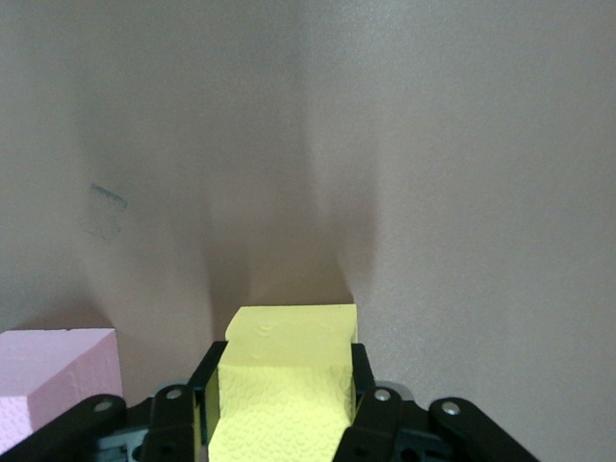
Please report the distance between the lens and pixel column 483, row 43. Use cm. 17.1 centimetres.
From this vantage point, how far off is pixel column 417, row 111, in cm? 17.7 centimetres.
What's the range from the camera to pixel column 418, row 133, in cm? 17.8 centimetres.
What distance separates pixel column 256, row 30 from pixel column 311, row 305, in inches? 5.3 inches.
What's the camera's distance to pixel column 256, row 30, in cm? 17.3 centimetres.
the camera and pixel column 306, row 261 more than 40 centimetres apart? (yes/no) No.
